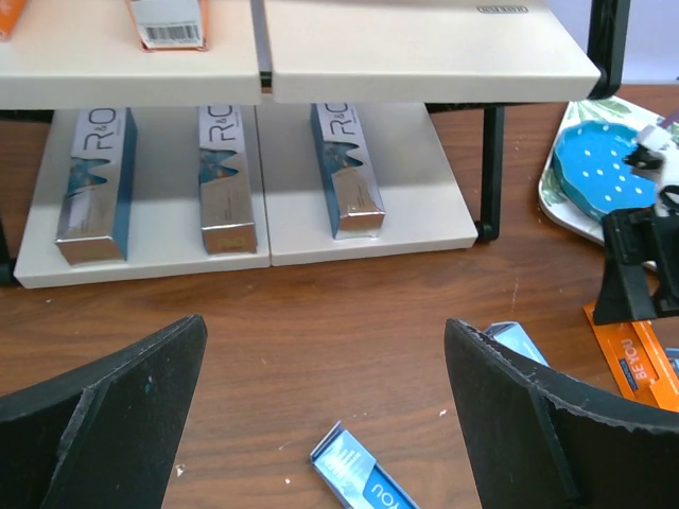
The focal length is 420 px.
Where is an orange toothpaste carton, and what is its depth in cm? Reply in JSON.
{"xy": [168, 23], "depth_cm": 22.4}
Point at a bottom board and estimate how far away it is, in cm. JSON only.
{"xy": [428, 217], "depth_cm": 46.3}
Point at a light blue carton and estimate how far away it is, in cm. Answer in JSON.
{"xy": [352, 472], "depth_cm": 32.1}
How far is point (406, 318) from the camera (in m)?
0.428
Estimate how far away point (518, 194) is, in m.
0.538
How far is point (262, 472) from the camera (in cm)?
34.0
